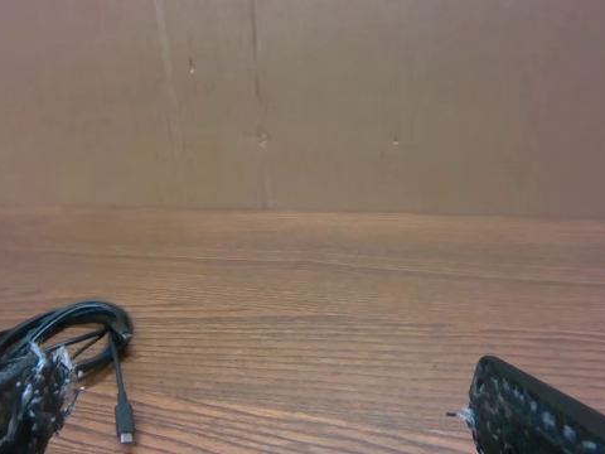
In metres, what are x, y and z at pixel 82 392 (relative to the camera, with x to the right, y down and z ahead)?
(-0.184, 0.138, 0.328)

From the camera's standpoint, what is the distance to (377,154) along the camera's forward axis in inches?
23.65

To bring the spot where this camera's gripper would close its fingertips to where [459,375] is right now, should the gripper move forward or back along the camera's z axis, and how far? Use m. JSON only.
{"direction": "forward", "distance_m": 0.244}

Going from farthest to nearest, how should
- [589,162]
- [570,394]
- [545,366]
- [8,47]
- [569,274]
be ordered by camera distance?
[8,47] > [589,162] > [569,274] > [545,366] > [570,394]

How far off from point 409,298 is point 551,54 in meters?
0.355

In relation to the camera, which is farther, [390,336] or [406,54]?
[406,54]

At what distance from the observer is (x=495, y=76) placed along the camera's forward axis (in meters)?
0.536

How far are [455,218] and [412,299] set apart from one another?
222 millimetres

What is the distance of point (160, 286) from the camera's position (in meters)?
0.468

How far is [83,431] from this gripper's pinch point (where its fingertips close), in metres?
0.281

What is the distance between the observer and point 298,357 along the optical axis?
1.185ft

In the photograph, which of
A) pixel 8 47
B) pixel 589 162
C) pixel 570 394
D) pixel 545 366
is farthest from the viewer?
pixel 8 47

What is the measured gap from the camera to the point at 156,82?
60.4cm

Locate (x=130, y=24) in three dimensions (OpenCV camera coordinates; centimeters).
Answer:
(-25.1, -29.5, 57.4)

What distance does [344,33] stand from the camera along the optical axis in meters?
0.540

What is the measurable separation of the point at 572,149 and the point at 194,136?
53.1 cm

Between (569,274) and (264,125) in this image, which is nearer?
(569,274)

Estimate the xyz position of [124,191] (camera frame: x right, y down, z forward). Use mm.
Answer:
(-311, -63, 691)

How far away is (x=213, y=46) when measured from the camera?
57.1 centimetres

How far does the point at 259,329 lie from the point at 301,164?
302mm

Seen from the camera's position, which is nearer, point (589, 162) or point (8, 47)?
point (589, 162)

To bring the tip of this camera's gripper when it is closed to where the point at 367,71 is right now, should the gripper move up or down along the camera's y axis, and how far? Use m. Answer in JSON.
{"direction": "up", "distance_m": 0.244}

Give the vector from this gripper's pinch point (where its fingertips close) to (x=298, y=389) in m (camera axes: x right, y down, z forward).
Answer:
(0.003, 0.096, 0.234)

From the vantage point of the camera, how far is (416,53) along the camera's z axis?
53.9 centimetres

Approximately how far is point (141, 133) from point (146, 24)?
161 millimetres

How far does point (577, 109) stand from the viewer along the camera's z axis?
0.540 m

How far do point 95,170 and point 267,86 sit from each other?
0.342 m
